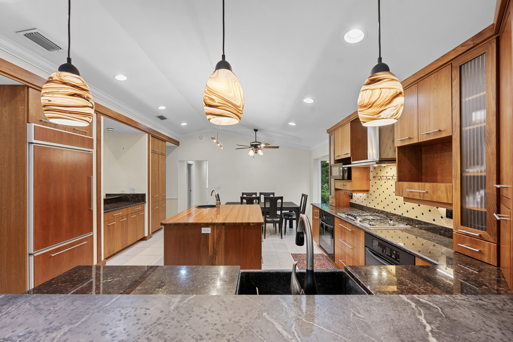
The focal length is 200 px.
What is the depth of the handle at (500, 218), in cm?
119.5
